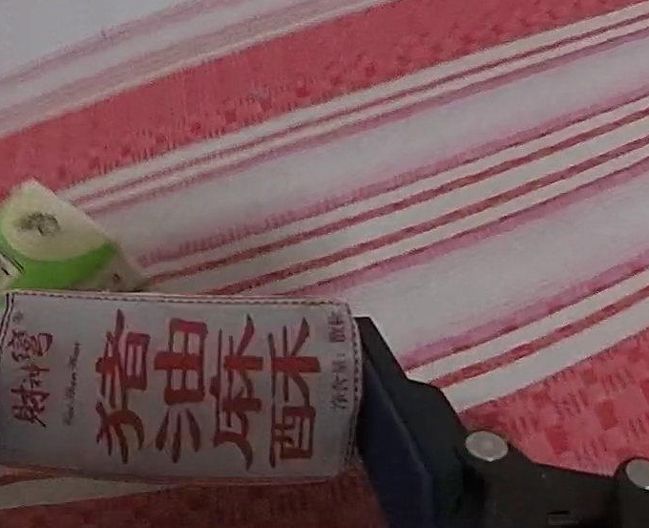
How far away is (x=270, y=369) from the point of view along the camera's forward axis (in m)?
0.10

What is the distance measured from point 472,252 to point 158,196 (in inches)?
4.26

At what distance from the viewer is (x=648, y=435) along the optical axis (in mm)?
127

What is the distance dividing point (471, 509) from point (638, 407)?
80 millimetres

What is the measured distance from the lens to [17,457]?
0.09m

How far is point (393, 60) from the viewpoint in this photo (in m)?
0.22

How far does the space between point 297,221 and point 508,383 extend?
8.2cm

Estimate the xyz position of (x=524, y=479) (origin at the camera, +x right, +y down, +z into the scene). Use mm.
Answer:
(30, 31, 79)

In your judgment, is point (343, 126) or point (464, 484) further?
point (343, 126)

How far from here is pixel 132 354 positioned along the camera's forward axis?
0.09 meters

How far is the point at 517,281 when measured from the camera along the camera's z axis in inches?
6.26

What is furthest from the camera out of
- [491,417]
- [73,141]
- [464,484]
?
[73,141]

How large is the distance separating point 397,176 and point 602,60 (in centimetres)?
9.8

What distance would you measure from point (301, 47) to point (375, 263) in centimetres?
11.6

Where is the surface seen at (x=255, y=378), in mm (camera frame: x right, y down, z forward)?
(-11, 19, 97)

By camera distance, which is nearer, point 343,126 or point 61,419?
point 61,419

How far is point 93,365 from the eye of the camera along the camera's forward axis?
92 millimetres

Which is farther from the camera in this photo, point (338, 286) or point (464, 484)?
point (338, 286)

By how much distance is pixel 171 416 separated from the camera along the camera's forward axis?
93 mm

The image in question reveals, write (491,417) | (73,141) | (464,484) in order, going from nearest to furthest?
(464,484) < (491,417) < (73,141)

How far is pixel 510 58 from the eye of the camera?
0.21 m

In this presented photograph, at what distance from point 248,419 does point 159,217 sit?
117 mm

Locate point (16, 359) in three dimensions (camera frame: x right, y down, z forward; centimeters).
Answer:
(-5.0, 1.7, 8.9)
